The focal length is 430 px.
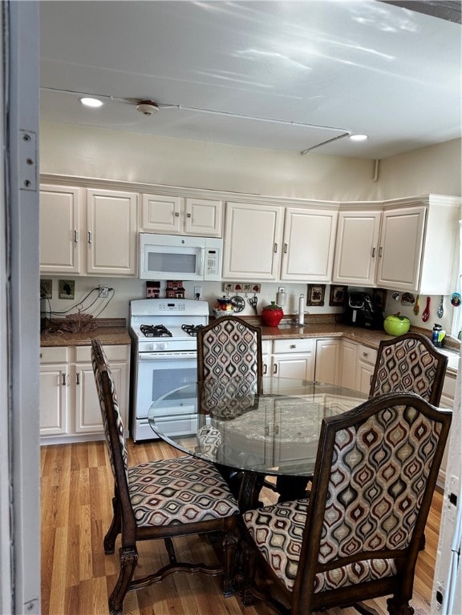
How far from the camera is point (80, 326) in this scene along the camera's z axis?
11.6 feet

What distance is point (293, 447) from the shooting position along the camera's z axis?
1.98 metres

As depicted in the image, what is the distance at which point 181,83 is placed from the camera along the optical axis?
2498 millimetres

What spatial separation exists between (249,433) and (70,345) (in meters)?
1.72

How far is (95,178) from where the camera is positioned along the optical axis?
3531mm

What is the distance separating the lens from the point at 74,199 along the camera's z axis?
3.34m

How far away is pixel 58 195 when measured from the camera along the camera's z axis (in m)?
3.30

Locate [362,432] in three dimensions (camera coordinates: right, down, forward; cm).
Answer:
(40, 38, 131)

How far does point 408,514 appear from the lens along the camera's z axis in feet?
4.81

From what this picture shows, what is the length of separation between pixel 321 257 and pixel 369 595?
2.96 m

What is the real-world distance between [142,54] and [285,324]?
2.73m

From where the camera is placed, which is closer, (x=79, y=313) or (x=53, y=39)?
(x=53, y=39)

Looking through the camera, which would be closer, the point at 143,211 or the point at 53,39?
the point at 53,39

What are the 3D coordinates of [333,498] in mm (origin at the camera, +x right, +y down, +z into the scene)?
(319, 597, 1349)

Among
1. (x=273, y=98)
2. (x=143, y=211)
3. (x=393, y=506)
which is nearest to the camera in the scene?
(x=393, y=506)

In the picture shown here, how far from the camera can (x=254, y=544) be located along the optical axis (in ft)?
5.59

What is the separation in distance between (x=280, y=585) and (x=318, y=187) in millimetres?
3545

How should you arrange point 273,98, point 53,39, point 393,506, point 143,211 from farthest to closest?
point 143,211 > point 273,98 > point 53,39 > point 393,506

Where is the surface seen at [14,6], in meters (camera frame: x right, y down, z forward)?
(-0.32, -0.44, 0.63)

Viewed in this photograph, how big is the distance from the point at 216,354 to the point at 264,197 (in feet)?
5.32

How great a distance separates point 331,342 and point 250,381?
135cm

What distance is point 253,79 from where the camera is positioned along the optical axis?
2396 millimetres

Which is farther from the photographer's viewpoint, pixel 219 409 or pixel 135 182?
pixel 135 182
